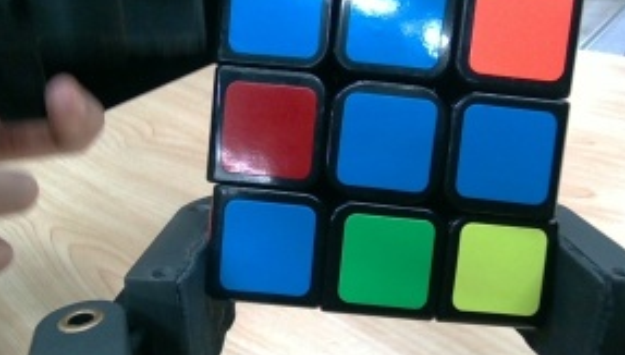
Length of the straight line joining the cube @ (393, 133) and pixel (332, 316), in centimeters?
Around 17 centimeters.
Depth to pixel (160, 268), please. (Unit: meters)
Around 0.07 meters.
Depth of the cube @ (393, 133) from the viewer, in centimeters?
Around 8 centimeters.
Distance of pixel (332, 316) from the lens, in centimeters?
Around 23 centimeters.
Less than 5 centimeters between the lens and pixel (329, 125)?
No.
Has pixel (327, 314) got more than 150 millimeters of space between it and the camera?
Yes.
